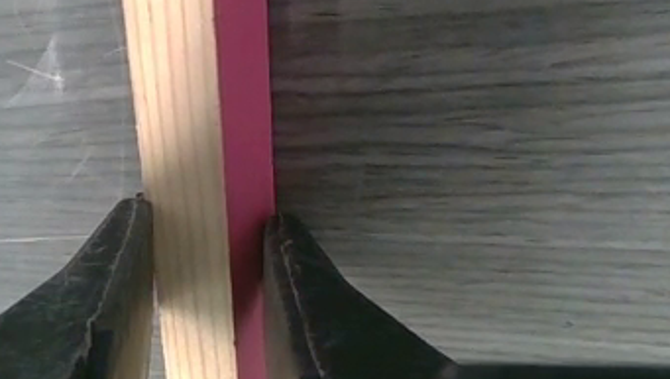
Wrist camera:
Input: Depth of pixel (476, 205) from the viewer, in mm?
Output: 140mm
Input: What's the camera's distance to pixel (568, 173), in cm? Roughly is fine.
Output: 13cm
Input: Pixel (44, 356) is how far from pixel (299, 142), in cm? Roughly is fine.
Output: 7cm
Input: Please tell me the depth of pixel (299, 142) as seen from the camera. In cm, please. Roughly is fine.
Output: 14cm
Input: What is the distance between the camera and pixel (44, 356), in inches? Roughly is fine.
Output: 3in
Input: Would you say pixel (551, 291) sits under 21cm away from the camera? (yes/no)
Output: Yes
